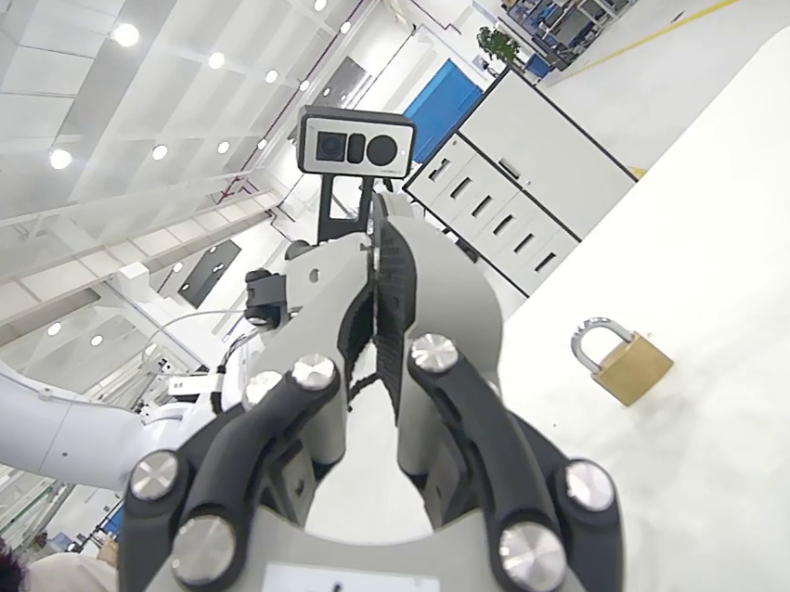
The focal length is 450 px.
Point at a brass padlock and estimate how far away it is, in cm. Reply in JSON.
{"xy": [631, 369], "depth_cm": 29.2}
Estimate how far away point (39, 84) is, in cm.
313.5
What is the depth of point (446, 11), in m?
5.65
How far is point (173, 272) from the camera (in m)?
5.79
